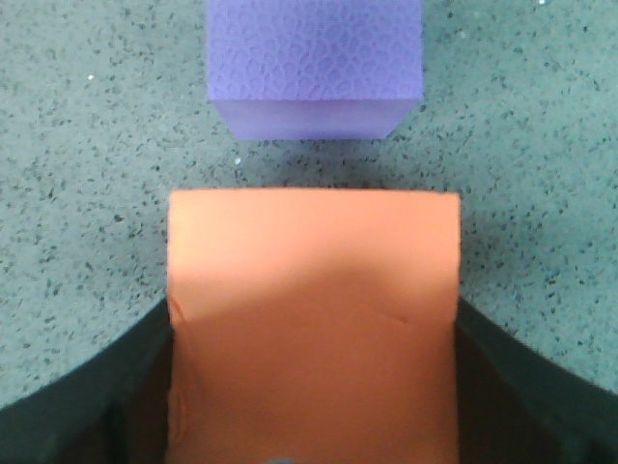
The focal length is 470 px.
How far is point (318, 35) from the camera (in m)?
0.134
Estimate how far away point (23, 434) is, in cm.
6.1
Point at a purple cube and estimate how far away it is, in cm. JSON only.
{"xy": [301, 68], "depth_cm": 13.3}
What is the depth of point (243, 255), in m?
0.098
